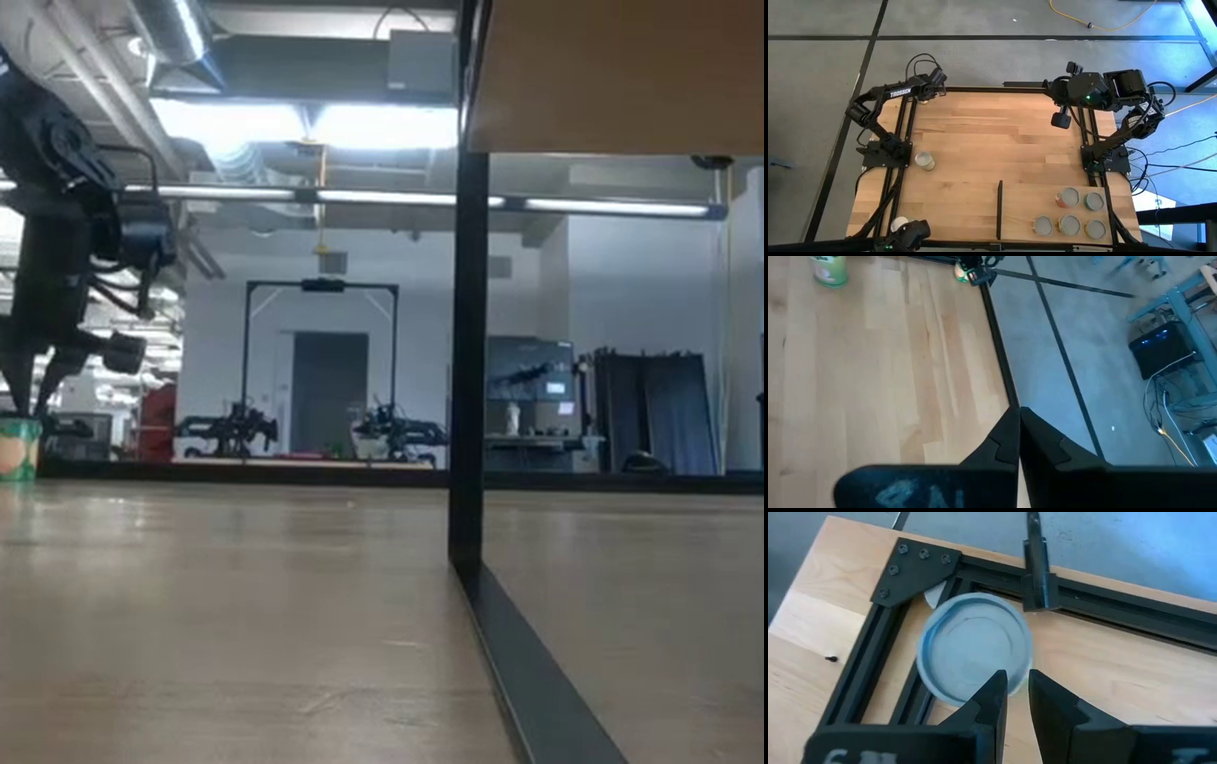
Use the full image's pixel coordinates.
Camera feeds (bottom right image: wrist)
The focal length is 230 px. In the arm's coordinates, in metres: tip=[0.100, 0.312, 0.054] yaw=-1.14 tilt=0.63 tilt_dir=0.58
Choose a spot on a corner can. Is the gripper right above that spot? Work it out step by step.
Corner can: pixel (971, 645)
Where the gripper would land: (1016, 682)
Error right in the image ≈ -0.025 m
Error up in the image ≈ 0.022 m
Image right, in the arm's axes = (cos(yaw), sin(yaw)) = (cos(-1.14), sin(-1.14)) = (0.418, -0.909)
Image up, in the arm's axes = (-sin(yaw), cos(yaw)) = (0.909, 0.418)
Move = error right × image right + error up × image up = -0.025 × (0.418, -0.909) + 0.022 × (0.909, 0.418) = (0.010, 0.032) m
New position = tip + move = (0.100, 0.312) + (0.010, 0.032) = (0.110, 0.344) m
Distance to move = √(0.010² + 0.032²) = 0.034 m
Lined up (within 0.02 m)? 0.034 ≥ 0.02, so no
